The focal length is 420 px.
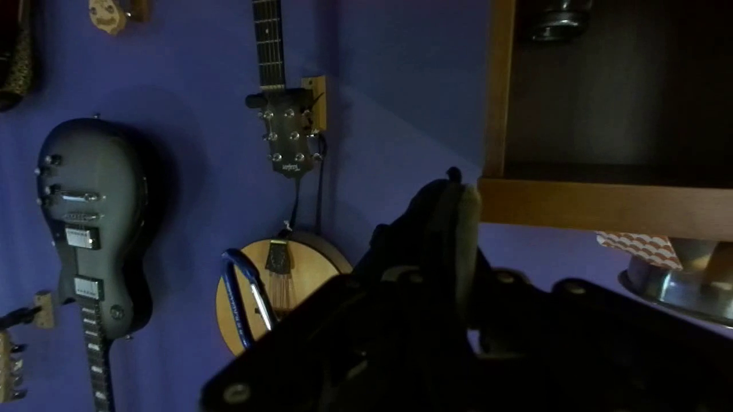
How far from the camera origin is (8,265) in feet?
3.708

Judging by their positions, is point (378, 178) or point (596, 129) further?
point (378, 178)

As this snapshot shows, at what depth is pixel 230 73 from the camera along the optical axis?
2.703ft

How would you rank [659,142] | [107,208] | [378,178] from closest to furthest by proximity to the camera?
1. [659,142]
2. [378,178]
3. [107,208]

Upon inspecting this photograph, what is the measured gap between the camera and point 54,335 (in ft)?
3.643

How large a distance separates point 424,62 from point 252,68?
33.3 centimetres

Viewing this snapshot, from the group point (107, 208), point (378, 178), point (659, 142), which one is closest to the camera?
point (659, 142)

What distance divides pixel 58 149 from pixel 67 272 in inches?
10.66

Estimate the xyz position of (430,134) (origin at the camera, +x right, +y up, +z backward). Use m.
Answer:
(0.104, 0.126, -0.714)

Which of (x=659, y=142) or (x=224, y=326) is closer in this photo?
(x=659, y=142)

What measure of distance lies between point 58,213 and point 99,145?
191 mm

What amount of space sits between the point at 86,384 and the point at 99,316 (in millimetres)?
321

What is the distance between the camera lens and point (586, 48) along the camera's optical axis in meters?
0.611

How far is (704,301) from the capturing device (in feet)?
1.151

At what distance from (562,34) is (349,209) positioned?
0.437 m

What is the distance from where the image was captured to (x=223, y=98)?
0.839 metres

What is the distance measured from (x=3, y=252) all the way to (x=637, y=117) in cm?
148.5

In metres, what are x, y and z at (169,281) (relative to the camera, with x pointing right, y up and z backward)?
(-0.451, -0.165, -0.949)

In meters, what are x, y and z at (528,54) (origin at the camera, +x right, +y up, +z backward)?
(0.242, 0.235, -0.640)

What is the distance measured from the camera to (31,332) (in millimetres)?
1139

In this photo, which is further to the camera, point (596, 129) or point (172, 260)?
point (172, 260)

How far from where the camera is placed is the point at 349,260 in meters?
0.790

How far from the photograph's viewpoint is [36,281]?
3.608 ft
